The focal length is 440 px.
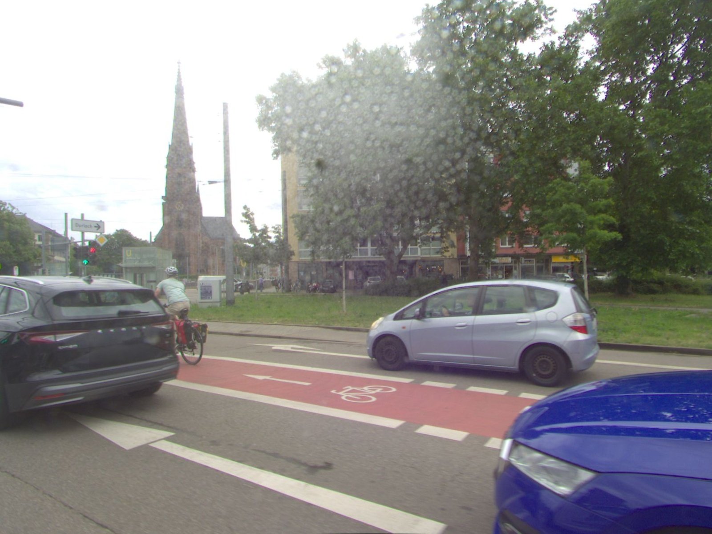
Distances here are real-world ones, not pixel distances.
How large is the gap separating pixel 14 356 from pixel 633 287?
106 feet

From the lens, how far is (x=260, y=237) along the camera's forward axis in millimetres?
28545

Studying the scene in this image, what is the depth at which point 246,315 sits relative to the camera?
60.9ft

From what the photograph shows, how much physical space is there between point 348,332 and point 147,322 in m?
8.24

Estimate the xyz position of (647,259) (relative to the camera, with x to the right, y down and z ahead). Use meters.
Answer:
(16.14, -0.42, 23.64)

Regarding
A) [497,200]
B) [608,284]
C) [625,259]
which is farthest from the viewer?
[497,200]

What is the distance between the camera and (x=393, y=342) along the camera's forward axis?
24.0 ft

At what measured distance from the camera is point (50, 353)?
4343mm

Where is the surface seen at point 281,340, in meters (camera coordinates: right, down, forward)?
(-1.96, 1.88, 11.64)

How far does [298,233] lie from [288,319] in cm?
2648

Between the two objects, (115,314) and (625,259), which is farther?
(625,259)

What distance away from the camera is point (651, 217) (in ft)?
81.3

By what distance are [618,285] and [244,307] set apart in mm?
22077

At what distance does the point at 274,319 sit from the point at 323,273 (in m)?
34.3

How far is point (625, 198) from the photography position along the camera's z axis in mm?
25322

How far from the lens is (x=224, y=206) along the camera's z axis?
2300cm

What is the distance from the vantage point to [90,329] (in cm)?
458

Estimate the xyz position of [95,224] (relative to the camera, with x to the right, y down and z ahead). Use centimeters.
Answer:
(-1148, -181, 1977)

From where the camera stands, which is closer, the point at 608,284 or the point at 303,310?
the point at 303,310

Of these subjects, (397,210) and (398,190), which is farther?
(397,210)

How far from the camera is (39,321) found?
4434 mm

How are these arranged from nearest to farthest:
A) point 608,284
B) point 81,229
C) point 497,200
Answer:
1. point 81,229
2. point 608,284
3. point 497,200

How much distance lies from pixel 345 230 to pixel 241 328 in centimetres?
624
